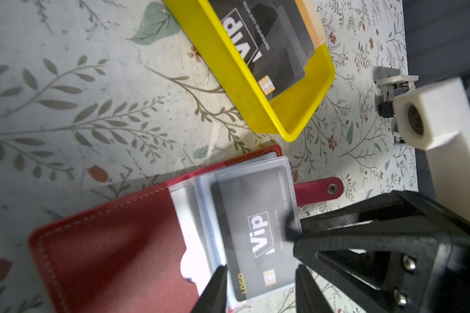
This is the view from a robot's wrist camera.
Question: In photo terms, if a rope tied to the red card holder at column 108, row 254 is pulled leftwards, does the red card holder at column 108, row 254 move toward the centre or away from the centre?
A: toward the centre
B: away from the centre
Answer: B: away from the centre

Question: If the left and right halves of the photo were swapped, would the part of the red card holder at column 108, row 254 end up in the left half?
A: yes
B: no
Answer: B: no

